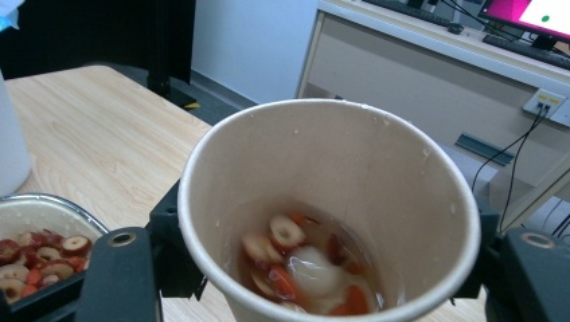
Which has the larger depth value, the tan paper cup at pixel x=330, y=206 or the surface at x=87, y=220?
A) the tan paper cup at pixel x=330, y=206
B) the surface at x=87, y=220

B

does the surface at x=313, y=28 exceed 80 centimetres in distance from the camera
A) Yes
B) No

A

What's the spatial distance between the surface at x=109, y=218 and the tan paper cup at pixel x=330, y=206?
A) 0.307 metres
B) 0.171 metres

A

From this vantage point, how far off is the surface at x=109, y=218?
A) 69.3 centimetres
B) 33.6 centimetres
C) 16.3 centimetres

B

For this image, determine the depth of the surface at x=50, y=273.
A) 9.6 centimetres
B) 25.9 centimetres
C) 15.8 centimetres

C

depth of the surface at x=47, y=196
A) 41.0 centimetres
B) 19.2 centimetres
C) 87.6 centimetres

B

